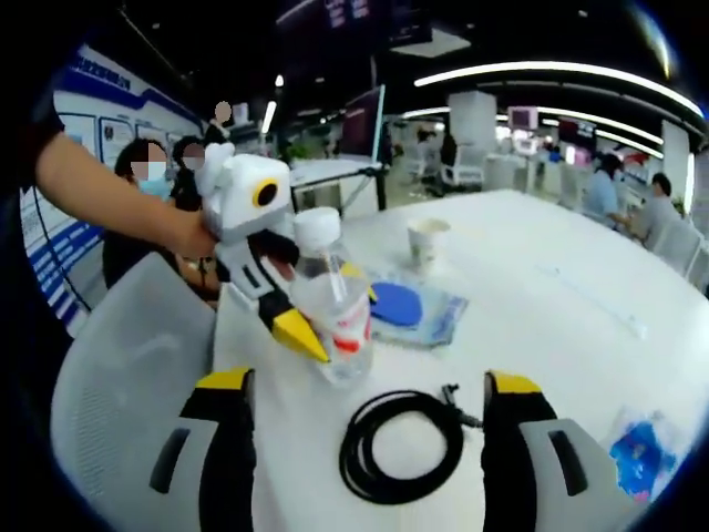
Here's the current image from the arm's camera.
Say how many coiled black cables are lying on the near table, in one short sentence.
There is one coiled black cable on the table.
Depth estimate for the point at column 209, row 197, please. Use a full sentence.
The point at column 209, row 197 sits 15.7 centimeters from the camera.
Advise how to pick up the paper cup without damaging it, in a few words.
Grip it gently, keeping it upright.
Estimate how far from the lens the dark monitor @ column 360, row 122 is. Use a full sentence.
The camera sees the dark monitor @ column 360, row 122 at a depth of 65.5 centimeters.
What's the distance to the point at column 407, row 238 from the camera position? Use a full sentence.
The range from the camera to the point at column 407, row 238 is 52.3 centimeters.
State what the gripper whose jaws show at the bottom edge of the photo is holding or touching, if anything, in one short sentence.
That gripper doesn't appear to be holding anything; its jaws are open.
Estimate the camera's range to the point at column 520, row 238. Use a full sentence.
Measured from the camera, the point at column 520, row 238 is 47.8 centimeters away.
